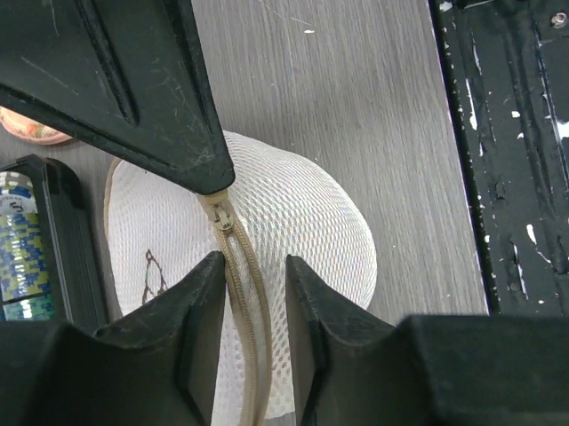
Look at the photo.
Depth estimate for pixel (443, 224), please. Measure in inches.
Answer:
11.8 inches or so.
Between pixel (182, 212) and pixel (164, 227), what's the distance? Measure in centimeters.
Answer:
Straight line: 1.6 centimeters.
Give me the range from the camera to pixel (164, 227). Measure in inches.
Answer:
About 7.1 inches.
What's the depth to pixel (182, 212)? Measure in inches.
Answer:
Somewhere near 6.7 inches.
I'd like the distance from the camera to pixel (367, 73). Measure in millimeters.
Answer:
318 millimeters or so.
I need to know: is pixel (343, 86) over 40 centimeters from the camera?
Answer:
no
